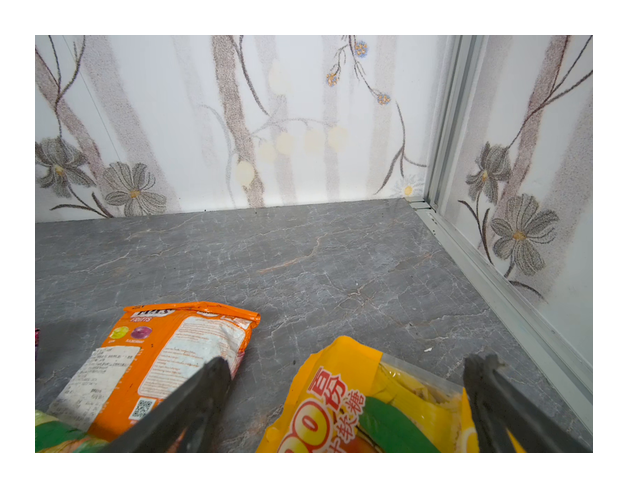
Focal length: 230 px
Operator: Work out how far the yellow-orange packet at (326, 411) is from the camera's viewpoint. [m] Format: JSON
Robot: {"value_m": 0.139}
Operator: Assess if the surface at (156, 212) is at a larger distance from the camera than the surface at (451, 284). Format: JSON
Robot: {"value": true}
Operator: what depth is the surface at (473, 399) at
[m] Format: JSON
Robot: {"value_m": 0.083}
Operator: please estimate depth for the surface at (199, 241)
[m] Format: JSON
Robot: {"value_m": 0.394}
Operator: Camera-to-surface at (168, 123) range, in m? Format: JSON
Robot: {"value_m": 0.434}
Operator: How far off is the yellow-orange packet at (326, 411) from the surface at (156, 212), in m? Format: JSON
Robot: {"value_m": 0.511}
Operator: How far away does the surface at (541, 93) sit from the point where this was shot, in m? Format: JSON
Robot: {"value_m": 0.250}
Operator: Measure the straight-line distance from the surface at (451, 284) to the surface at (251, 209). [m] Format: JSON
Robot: {"value_m": 0.359}
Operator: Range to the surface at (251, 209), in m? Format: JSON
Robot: {"value_m": 0.465}
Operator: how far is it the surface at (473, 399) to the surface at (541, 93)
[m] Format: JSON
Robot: {"value_m": 0.357}
